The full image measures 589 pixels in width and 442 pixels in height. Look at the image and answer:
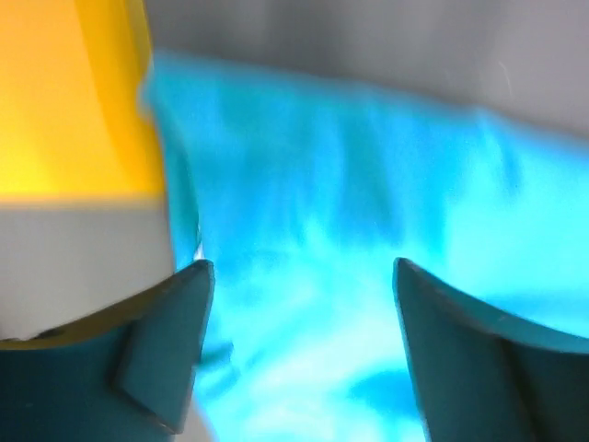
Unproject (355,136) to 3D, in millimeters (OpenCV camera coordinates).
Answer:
(24, -36, 151)

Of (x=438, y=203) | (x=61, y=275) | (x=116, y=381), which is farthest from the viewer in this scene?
(x=61, y=275)

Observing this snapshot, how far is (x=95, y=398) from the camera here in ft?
0.22

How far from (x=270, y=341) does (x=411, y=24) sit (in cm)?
18.3

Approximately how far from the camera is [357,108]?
5.71 inches

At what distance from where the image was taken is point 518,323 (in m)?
0.08

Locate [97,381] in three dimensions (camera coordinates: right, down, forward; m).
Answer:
(-0.039, 0.031, 0.068)

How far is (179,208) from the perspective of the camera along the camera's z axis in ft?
0.56

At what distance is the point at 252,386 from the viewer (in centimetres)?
25.0

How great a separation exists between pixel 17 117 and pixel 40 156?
0.056ft

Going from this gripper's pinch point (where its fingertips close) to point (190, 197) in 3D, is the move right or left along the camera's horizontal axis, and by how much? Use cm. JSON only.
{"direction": "left", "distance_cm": 5.2}

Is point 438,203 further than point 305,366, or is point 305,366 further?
point 305,366

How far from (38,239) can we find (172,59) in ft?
0.39

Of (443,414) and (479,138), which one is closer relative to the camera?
(443,414)

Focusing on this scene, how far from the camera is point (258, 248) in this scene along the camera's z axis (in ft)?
0.60

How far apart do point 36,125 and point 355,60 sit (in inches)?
5.23

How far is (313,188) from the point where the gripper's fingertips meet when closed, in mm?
38

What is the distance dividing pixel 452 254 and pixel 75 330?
6.63 inches

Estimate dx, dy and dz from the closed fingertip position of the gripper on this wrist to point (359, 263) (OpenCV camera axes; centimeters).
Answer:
(3.1, 0.3, 3.9)

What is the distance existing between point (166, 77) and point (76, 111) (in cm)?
4.1

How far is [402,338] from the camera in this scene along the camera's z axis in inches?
8.52

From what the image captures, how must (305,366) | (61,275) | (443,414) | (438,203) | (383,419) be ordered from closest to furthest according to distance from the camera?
(443,414), (438,203), (61,275), (305,366), (383,419)

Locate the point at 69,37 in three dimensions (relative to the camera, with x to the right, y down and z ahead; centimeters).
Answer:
(-8.4, -6.7, 13.0)

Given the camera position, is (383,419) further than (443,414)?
Yes

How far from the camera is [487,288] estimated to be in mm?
200

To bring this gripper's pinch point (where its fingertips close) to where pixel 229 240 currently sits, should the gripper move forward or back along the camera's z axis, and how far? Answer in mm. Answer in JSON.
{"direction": "forward", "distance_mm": 31}

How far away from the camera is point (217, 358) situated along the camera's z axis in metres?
0.23
